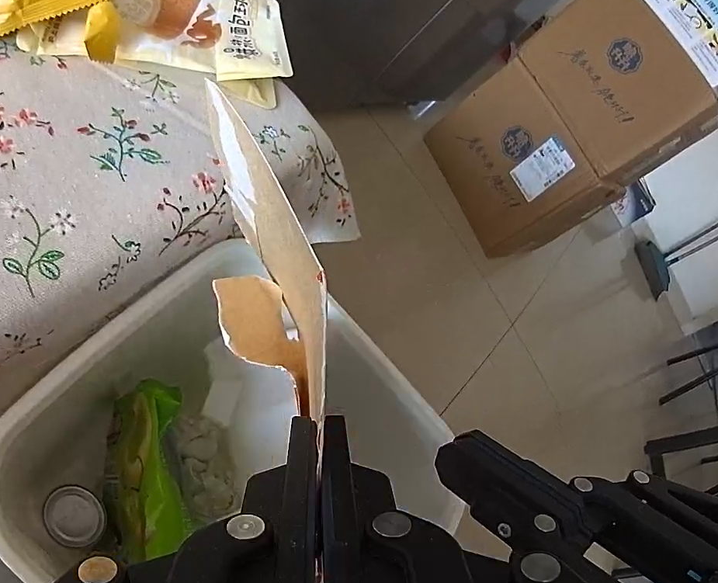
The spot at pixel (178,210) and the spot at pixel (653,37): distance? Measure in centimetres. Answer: 92.9
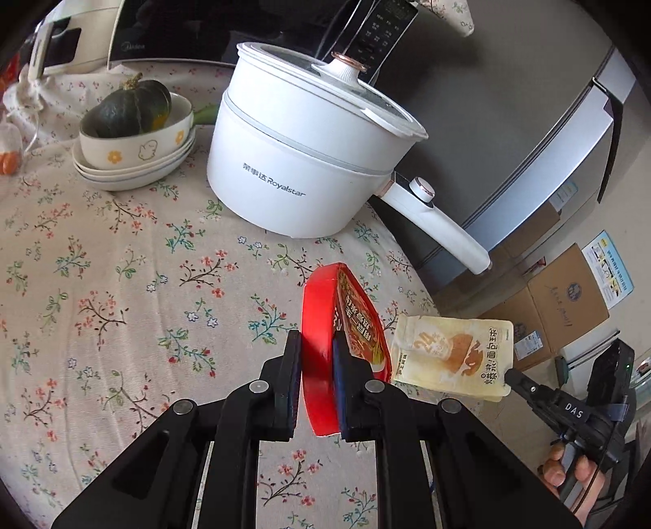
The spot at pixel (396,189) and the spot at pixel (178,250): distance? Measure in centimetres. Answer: 25.4
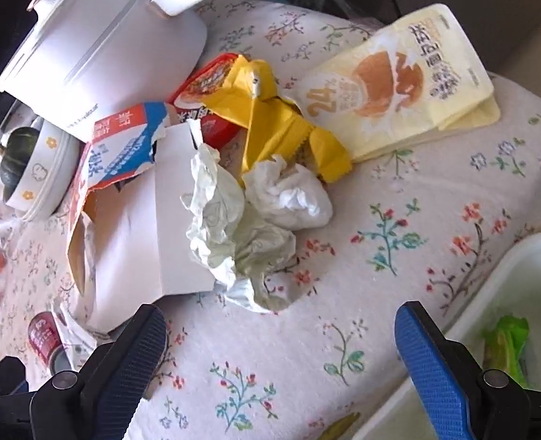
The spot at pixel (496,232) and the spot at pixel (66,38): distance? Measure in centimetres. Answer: 35.9
